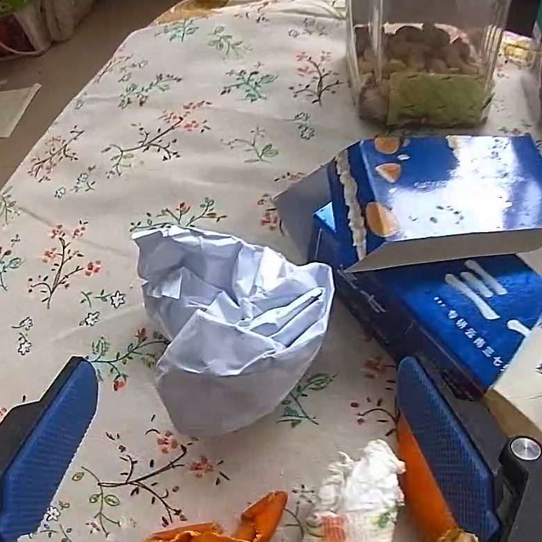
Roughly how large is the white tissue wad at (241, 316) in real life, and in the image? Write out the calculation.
Actual span ≈ 7.3 cm
Edges: (229, 235), (258, 418)
Span in pixels = √((258 - 229)² + (418 - 235)²) = 185 px
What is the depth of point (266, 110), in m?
0.28
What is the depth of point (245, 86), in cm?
29.5
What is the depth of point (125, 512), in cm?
16.7
